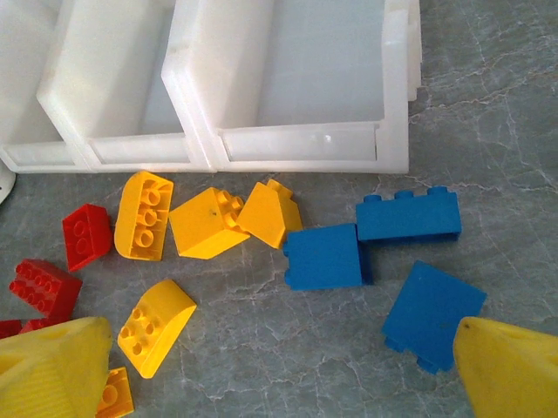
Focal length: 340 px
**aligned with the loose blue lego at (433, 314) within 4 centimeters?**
No

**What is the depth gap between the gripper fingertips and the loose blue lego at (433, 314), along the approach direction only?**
5 centimeters

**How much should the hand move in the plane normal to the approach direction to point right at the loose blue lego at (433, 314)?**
Right 7 centimeters, down 4 centimeters

